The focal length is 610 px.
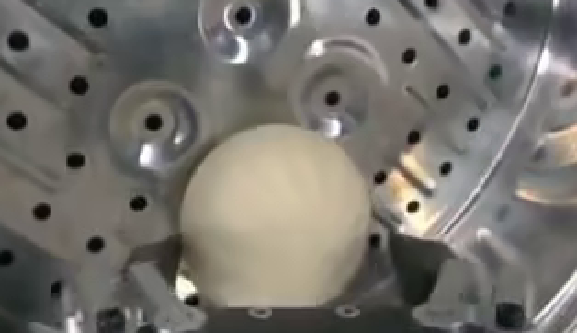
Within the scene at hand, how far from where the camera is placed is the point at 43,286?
0.251 meters

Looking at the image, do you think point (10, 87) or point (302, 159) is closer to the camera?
point (10, 87)

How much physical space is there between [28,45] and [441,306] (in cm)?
15.3

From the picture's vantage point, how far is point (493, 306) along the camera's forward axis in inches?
6.70

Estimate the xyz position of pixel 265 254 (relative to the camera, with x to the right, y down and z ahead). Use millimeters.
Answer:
(-9, 33, 237)

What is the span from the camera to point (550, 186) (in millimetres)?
258

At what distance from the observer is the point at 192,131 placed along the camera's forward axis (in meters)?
0.229

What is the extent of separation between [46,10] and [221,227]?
0.335 ft

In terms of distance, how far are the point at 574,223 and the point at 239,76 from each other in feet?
0.467

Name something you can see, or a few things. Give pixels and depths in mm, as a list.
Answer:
- baozi (274, 214): 236 mm
- tray (223, 2): 215 mm

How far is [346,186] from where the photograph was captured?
0.242 m

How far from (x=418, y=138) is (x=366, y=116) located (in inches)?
1.17

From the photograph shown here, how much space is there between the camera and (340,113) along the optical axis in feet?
0.816

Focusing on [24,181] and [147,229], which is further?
[147,229]

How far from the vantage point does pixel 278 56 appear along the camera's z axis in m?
0.231

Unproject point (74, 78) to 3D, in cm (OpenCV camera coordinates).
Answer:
(-7.5, -3.1, 20.7)

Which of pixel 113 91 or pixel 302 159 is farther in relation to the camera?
pixel 302 159

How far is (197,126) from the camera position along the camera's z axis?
0.752ft
